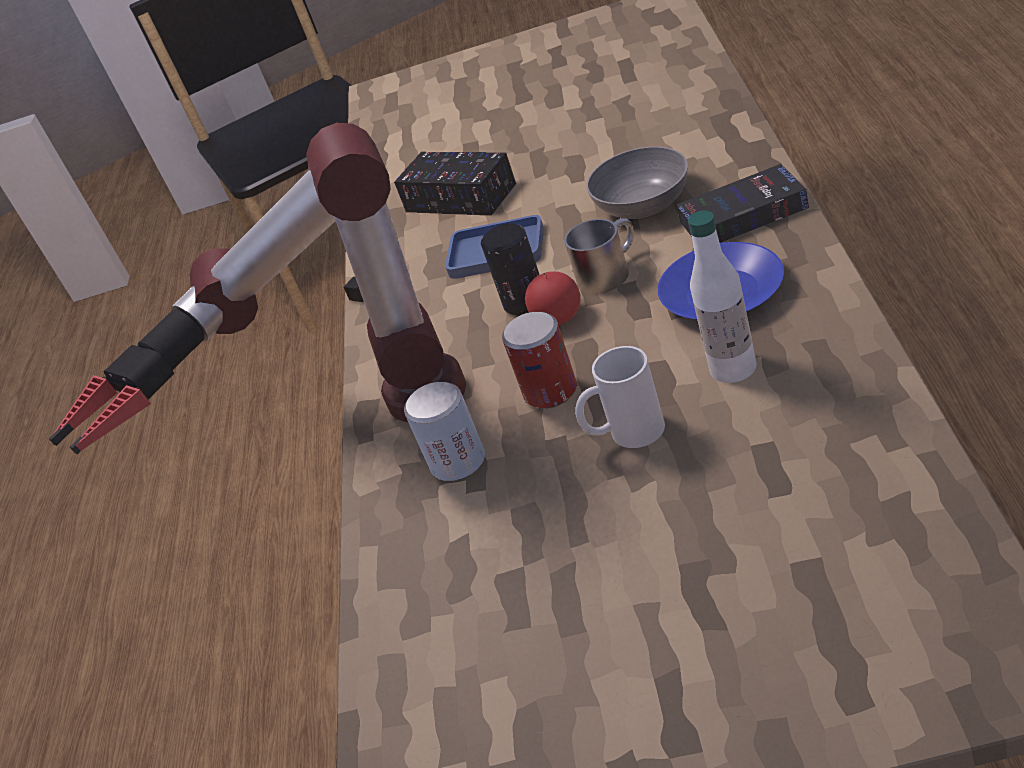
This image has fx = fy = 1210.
The bowl seen at (638, 182) lies at roughly 193 centimetres from the camera.
From where the picture was taken, the mug seen at (624, 398) is about 144 centimetres away.
The distance between the lens and the can seen at (539, 359) is 153 centimetres.
